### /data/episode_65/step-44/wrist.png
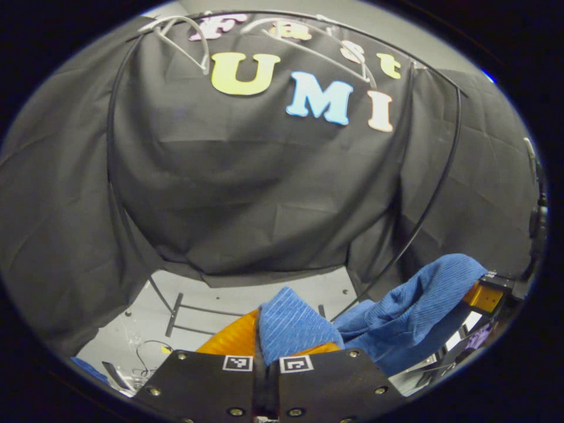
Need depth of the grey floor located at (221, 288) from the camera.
Approximately 1081 mm
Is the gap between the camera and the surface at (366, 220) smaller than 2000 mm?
Yes
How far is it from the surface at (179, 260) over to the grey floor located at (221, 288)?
Approximately 356 mm
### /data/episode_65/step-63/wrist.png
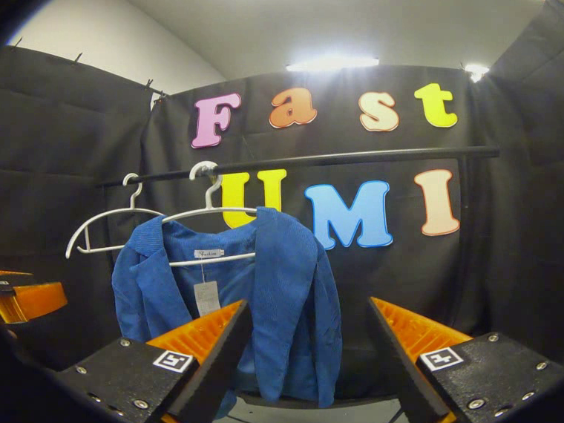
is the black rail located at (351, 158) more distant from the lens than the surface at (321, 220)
No
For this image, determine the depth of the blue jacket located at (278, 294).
Approximately 380 mm
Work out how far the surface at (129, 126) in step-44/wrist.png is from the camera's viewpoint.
Approximately 569 mm
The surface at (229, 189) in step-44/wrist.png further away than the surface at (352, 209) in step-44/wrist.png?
No
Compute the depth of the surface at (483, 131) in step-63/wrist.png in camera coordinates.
Approximately 689 mm
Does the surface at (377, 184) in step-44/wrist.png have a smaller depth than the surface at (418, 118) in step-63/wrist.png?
No
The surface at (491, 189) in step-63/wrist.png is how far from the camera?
Approximately 646 mm
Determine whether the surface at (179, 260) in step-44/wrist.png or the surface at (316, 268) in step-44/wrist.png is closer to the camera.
The surface at (179, 260) in step-44/wrist.png
